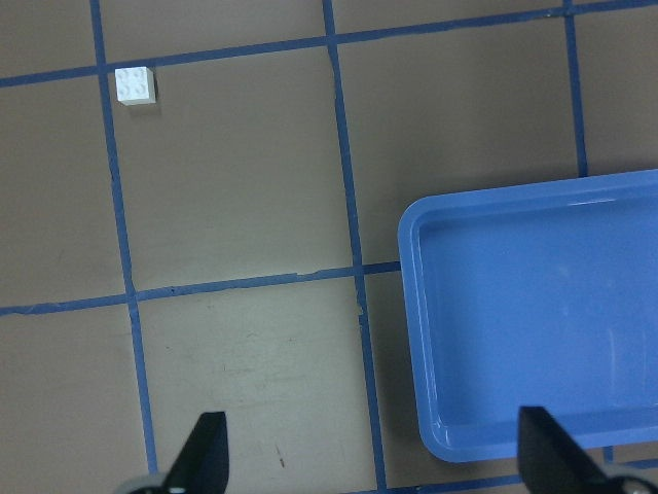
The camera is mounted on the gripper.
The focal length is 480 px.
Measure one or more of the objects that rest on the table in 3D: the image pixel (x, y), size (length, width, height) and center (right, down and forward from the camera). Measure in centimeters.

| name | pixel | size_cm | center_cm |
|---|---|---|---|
| white cube | [135, 85] | [3.5, 3.4, 2.2] | [-19.6, -16.2, 48.9] |

